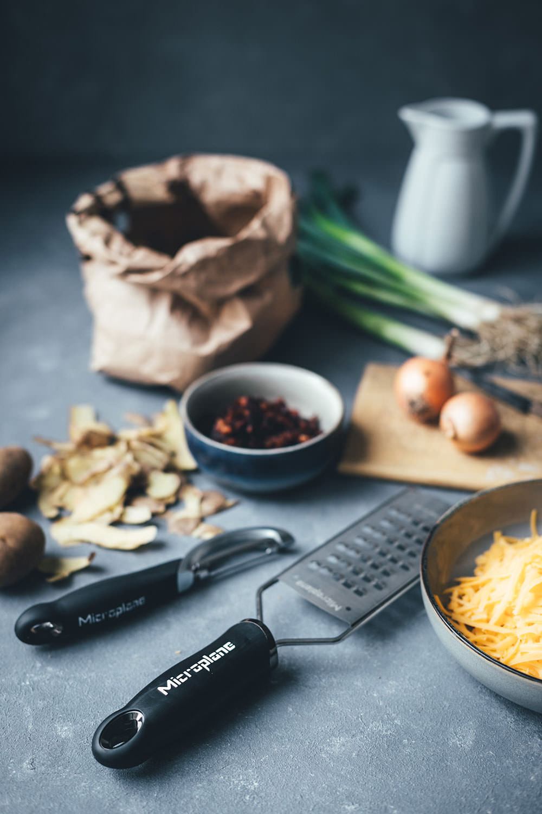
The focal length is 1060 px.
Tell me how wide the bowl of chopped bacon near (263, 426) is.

0.119 m or so.

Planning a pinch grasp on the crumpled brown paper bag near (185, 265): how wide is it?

roughly 0.199 m

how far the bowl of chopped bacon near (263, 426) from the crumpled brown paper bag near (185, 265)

Somewhere around 0.143 m.

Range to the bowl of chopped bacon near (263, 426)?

Around 0.801 m.

